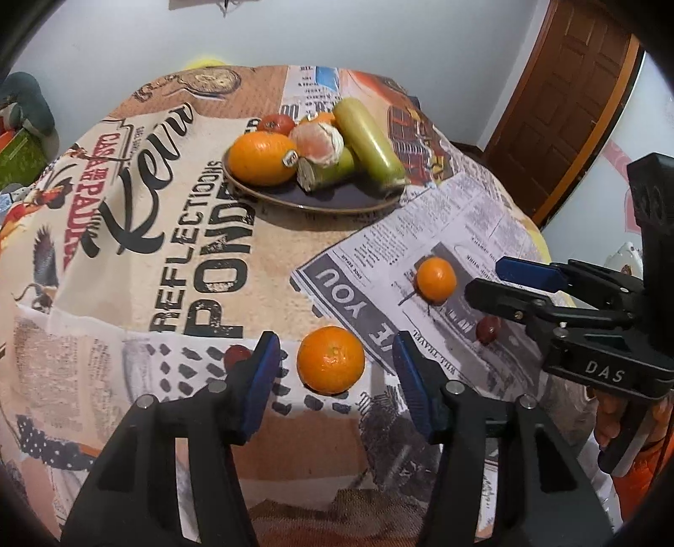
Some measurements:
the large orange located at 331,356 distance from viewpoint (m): 0.126
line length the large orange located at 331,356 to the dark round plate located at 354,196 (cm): 16.9
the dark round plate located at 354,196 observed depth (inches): 9.7
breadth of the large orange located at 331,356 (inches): 1.4
